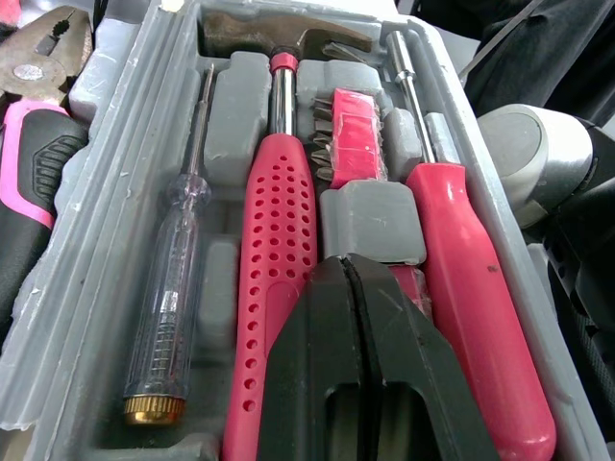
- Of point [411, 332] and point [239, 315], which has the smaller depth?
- That's point [411, 332].
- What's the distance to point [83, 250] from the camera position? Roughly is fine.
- Its depth is about 89 millimeters.
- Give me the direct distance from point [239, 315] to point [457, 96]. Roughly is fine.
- Around 123 millimeters, point to point.
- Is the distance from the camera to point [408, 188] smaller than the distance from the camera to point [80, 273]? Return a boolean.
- False
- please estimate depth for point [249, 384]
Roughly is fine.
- That's 79 millimeters.
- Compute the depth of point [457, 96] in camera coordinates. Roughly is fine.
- About 151 millimeters from the camera.
